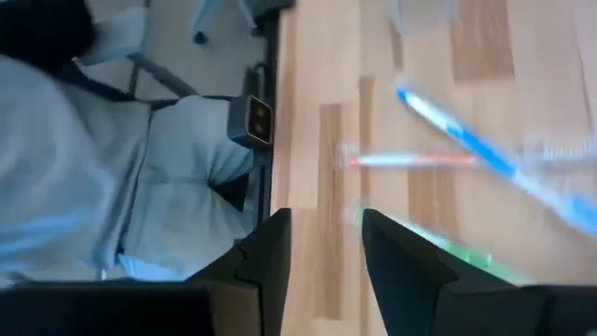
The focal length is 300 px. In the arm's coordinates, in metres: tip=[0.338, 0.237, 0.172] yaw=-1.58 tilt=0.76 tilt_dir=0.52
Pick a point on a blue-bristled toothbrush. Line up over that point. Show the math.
Blue-bristled toothbrush: pixel (573, 208)
Where the gripper would land: (398, 241)
Offset right in the image ~ 0.122 m
Offset up in the image ~ 0.020 m
Image right, in the arm's axes = (cos(yaw), sin(yaw)) = (cos(-1.58), sin(-1.58)) = (-0.009, -1.000)
Image up, in the arm's axes = (-sin(yaw), cos(yaw)) = (1.000, -0.009)
Move = offset right * image right + offset up * image up = 0.122 * (-0.009, -1.000) + 0.020 * (1.000, -0.009) = (0.019, -0.122) m
Goal = tip + move = (0.338, 0.237) + (0.019, -0.122) = (0.357, 0.115) m
Distance to move = sqrt(0.019**2 + (-0.122)**2) = 0.123 m
Already lined up (within 0.02 m)? 0.123 >= 0.02, so no
